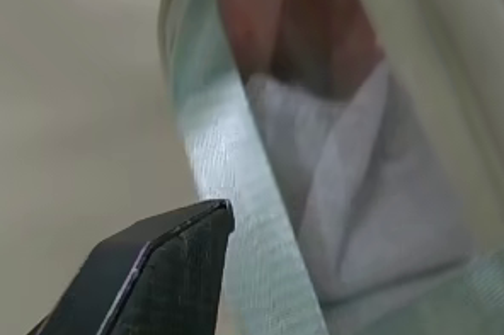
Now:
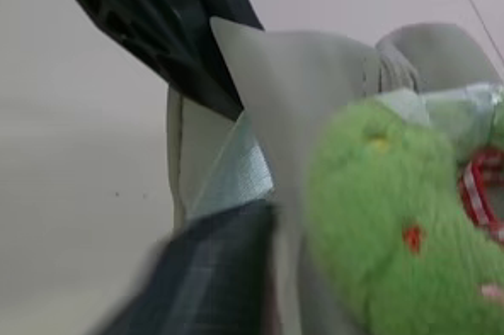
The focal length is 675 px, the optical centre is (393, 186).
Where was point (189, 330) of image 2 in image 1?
on the gripper
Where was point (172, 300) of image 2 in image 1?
on the gripper
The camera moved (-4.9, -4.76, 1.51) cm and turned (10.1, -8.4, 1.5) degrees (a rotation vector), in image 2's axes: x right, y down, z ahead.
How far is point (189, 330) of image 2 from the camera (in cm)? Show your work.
In image 1: it moves with the camera, so can't triangulate
Estimated depth ≈ 6.7 cm
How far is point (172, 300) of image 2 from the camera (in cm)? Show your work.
In image 1: it moves with the camera, so can't triangulate
Estimated depth ≈ 7.0 cm
